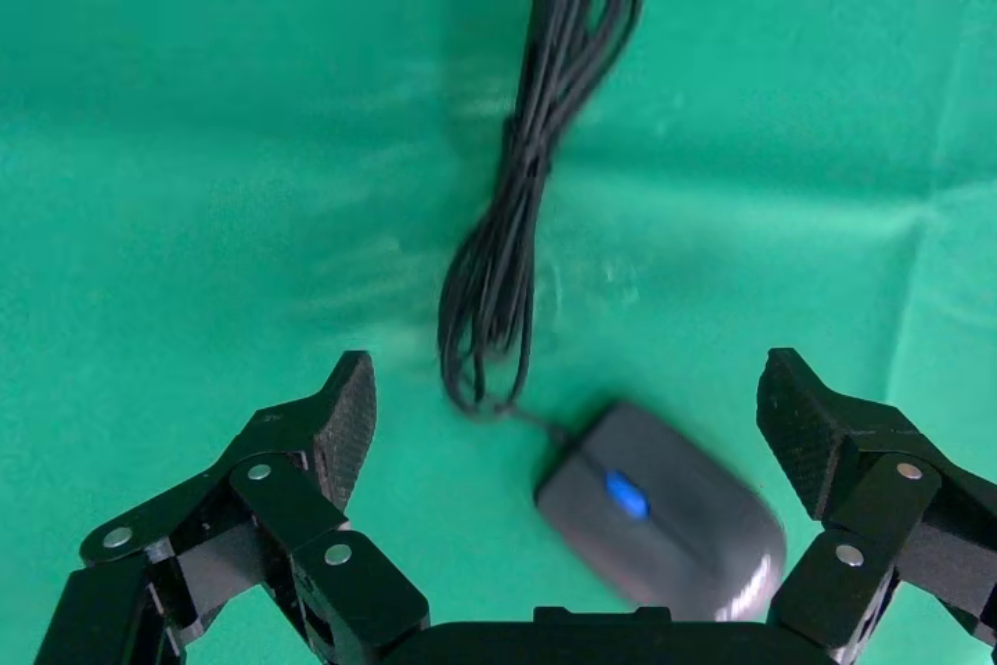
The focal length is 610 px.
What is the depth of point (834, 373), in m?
0.242
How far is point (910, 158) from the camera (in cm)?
22.2
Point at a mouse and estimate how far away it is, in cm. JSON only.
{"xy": [661, 509], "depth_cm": 22.3}
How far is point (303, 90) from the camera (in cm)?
17.8
